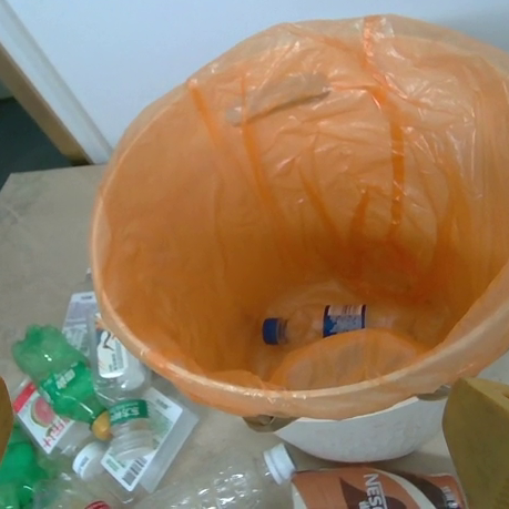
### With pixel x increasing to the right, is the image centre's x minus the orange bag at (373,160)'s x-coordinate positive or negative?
negative

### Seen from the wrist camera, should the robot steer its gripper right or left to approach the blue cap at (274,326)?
right

